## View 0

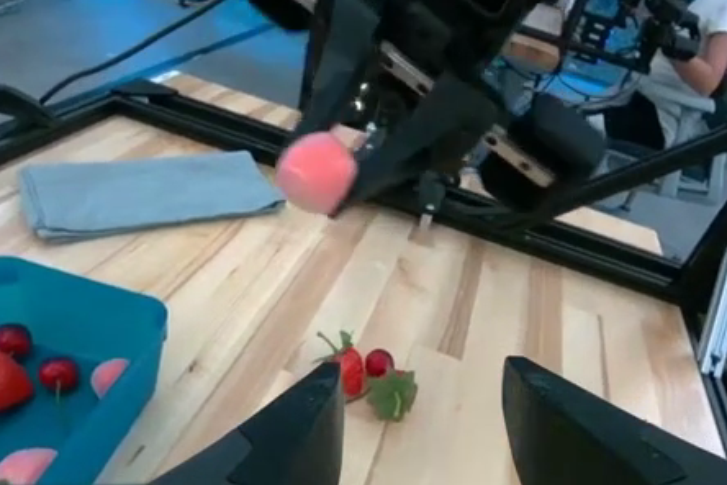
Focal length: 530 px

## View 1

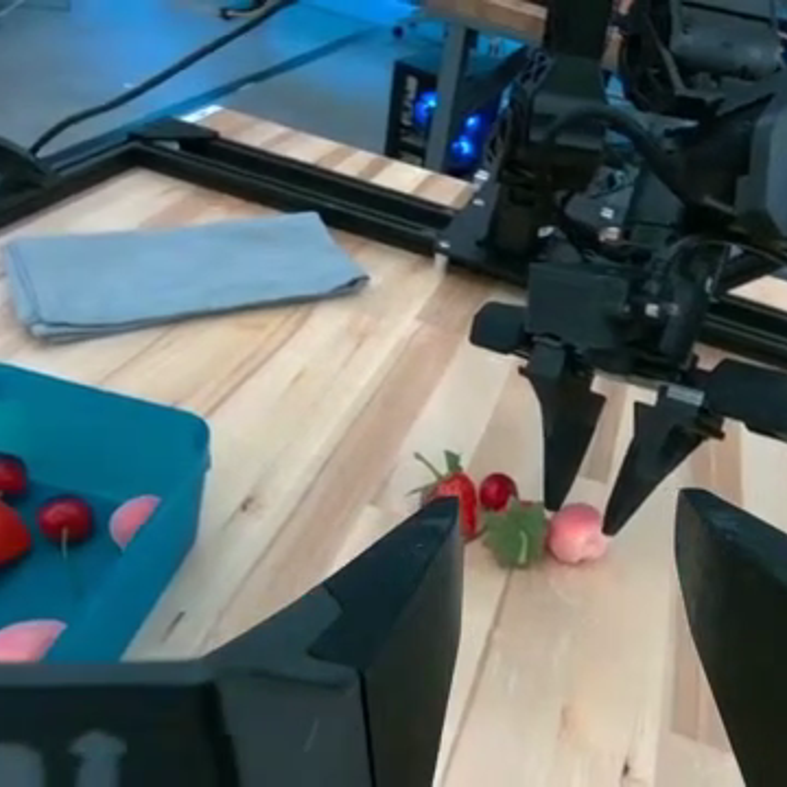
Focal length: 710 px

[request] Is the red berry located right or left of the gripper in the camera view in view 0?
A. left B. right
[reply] A. left
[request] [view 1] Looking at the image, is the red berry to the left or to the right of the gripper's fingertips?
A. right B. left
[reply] B. left
